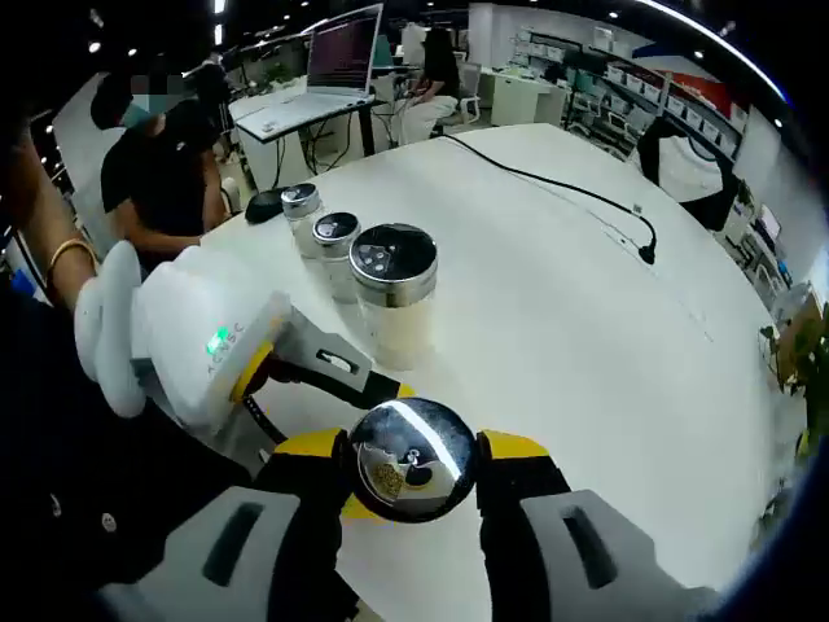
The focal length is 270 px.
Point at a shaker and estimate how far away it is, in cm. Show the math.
Location: (393, 258)
Endpoints: (358, 296), (431, 296)
Size in the image = 431 - 358 = 73 px
Real size ~ 4.5 cm
Distance from the camera = focal length * real size / size in the image = 270 * 4.5 / 73 = 16.6 cm
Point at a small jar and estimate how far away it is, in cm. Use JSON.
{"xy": [334, 230], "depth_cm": 22.6}
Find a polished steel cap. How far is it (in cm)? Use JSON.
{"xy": [412, 446], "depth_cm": 10.1}
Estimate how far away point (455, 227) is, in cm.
36.1
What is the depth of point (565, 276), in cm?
31.1
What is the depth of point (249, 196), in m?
1.80
